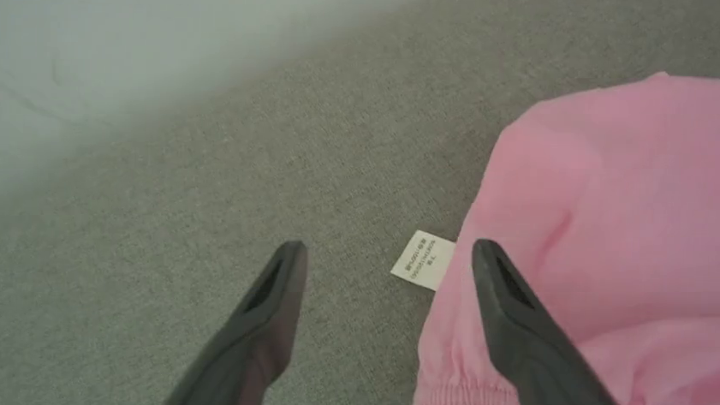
depth of the pink cloth at (716, 237) ... 163mm
the label at (424, 260) to the pink cloth at (716, 237) dist ... 131mm
the label at (424, 260) depth value ... 212mm
farther of the spot at pixel (407, 345) and the spot at pixel (596, 400) ... the spot at pixel (407, 345)
distance camera to the spot at pixel (633, 3) ... 275mm
the spot at pixel (233, 239) depth estimate ... 245mm
deeper object, the spot at pixel (714, 136) vs the spot at pixel (246, 341) ... the spot at pixel (714, 136)
camera range to the spot at pixel (240, 340) ... 78mm
